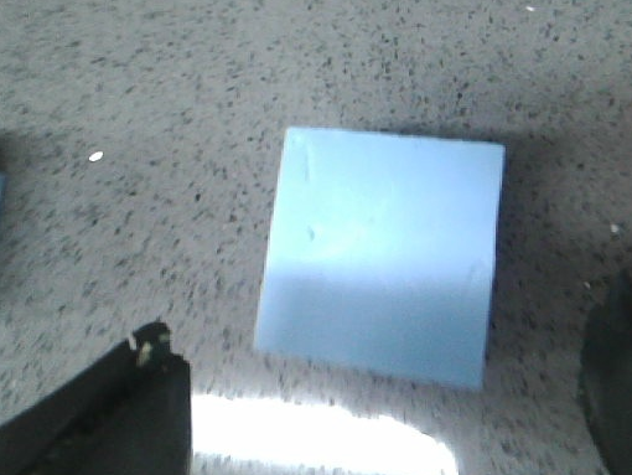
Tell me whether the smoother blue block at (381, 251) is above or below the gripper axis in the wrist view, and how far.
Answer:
0.002 m up
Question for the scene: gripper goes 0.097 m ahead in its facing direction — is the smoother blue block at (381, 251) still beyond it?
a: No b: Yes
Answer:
a
